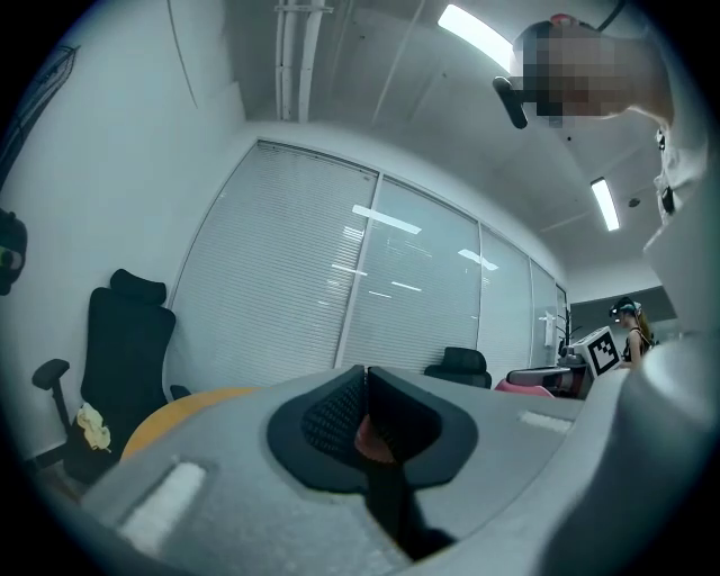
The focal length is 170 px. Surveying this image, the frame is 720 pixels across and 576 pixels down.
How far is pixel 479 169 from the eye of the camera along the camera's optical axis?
1.643 meters

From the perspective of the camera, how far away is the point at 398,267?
1.120 m

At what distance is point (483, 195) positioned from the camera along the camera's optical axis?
156.3 centimetres

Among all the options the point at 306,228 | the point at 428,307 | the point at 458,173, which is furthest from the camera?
the point at 458,173

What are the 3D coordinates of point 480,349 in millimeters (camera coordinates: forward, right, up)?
(1195, 999, -536)

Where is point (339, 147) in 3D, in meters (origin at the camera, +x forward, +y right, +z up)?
(1.179, -0.182, 1.146)

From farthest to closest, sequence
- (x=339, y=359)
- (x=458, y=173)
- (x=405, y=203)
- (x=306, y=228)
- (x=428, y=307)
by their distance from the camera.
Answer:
(x=458, y=173) → (x=405, y=203) → (x=428, y=307) → (x=306, y=228) → (x=339, y=359)

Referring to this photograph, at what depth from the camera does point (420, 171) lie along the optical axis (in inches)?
53.28

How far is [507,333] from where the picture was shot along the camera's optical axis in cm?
132.7

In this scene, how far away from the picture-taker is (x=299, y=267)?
95.7 cm

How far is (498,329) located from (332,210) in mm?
1742

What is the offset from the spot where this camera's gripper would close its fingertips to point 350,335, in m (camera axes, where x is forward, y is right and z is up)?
(0.850, -0.070, -0.241)

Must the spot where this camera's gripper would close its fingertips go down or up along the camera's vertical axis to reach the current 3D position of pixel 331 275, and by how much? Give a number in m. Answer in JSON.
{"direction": "up", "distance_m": 0.115}

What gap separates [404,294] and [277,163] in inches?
52.48

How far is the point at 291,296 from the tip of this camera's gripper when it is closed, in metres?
0.899

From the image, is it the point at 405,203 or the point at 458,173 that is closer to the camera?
the point at 405,203

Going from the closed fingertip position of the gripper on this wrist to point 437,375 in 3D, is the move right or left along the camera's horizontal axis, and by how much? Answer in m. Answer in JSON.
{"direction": "right", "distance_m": 0.495}

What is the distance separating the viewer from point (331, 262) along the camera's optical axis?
1.011 meters

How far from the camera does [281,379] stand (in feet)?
2.676

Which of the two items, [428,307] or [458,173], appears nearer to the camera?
[428,307]

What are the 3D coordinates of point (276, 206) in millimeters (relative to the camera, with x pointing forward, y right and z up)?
(980, -553, 515)

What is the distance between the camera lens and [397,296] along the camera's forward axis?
1.080 m

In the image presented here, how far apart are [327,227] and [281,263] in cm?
36.7

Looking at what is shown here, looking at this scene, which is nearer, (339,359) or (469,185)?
(339,359)

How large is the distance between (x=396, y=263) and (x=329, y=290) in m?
0.482

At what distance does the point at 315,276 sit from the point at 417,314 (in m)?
0.705

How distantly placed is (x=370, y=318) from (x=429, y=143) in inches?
76.90
